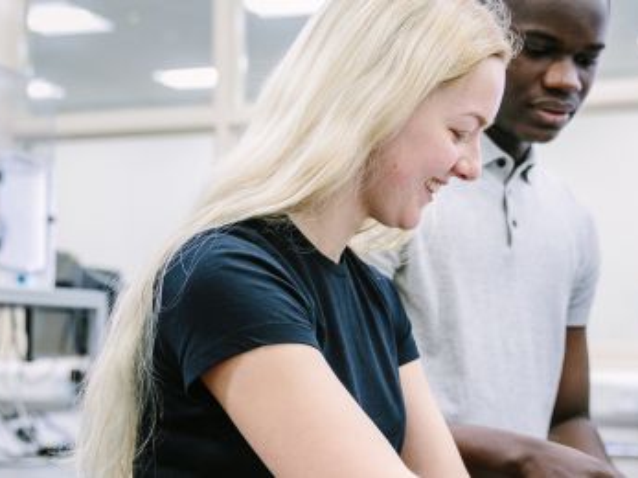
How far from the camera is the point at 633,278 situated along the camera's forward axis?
644 centimetres

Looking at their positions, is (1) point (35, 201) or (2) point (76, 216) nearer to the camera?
(1) point (35, 201)

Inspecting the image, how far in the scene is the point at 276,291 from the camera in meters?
0.79

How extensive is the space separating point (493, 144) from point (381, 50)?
520mm

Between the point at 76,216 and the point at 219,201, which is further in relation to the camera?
the point at 76,216

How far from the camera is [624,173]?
256 inches

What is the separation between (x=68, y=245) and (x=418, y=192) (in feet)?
18.2

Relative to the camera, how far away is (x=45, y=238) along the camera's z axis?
142 inches

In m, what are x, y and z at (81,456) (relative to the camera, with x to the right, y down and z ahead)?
(-0.17, 0.15, 0.93)

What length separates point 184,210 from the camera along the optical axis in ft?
3.09

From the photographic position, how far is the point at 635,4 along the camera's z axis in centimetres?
467

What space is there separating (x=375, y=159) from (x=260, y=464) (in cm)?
21

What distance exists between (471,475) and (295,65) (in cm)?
40

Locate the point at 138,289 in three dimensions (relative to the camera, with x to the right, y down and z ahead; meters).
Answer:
(-0.11, 0.03, 0.85)

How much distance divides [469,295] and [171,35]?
4.24 m

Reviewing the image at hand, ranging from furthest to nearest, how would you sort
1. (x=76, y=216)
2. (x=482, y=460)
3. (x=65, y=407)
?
(x=76, y=216)
(x=65, y=407)
(x=482, y=460)

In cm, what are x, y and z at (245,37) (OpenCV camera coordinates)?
(-27, -74, 493)

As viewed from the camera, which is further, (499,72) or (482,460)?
(482,460)

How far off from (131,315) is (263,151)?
0.44ft

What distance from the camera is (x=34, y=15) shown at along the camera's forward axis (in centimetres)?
540

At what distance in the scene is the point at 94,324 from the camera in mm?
3577

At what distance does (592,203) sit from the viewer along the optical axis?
21.6ft

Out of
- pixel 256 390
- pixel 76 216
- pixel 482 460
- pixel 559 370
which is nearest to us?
pixel 256 390
